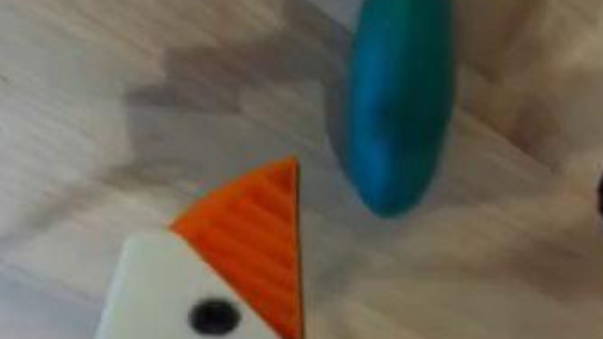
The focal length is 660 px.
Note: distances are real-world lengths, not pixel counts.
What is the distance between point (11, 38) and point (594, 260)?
247 millimetres

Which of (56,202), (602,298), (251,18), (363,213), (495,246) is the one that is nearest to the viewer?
(251,18)

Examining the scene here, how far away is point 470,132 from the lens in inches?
9.56

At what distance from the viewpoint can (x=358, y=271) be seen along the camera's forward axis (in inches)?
10.55

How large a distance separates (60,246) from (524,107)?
0.176 meters

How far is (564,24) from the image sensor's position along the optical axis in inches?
8.93

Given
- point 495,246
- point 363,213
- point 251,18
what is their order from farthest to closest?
point 495,246
point 363,213
point 251,18

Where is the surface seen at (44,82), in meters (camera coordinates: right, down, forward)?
(-0.081, -0.028, 0.206)

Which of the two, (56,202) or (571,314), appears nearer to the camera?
(56,202)

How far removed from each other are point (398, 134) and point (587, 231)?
12.3 centimetres

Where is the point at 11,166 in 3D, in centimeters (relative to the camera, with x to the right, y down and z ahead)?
(-9.7, -0.1, 22.0)

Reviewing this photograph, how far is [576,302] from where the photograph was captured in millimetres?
299

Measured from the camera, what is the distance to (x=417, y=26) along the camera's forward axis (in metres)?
0.189

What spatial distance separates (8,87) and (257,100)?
0.079 meters

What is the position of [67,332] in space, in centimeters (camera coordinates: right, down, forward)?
(-9.2, 6.4, 25.9)

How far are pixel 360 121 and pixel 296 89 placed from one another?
0.092ft

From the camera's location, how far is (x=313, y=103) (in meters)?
0.226

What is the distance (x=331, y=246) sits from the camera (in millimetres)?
259

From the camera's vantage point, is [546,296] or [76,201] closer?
[76,201]

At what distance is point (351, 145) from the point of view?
21.6cm

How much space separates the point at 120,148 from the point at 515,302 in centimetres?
18.4

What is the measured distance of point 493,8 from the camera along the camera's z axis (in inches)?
8.64

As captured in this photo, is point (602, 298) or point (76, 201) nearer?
point (76, 201)
